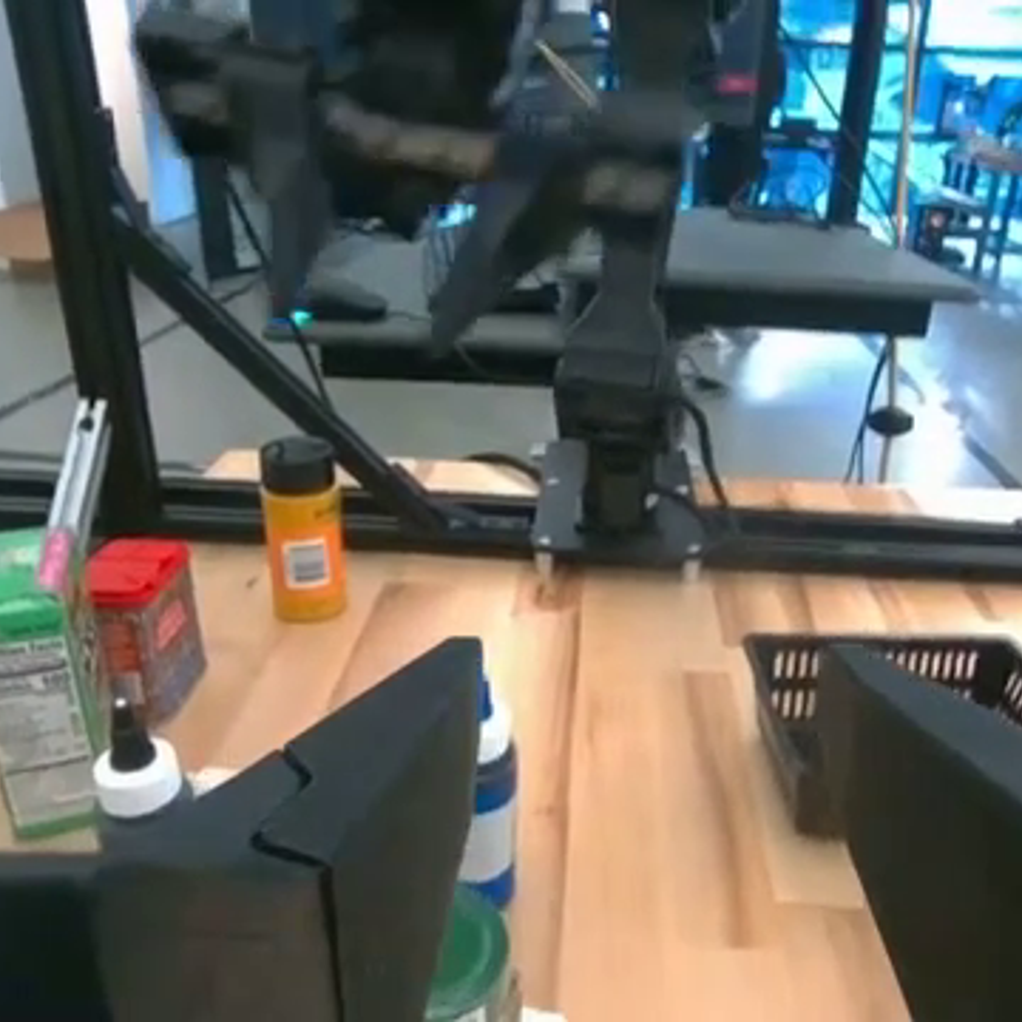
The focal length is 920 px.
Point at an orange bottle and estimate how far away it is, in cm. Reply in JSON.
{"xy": [302, 520], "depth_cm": 56.5}
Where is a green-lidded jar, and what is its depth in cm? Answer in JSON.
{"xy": [472, 977], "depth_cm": 24.2}
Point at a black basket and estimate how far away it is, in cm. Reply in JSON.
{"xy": [983, 668], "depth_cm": 51.2}
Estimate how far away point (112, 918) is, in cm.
3.8
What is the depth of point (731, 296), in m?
1.00
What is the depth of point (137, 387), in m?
0.65
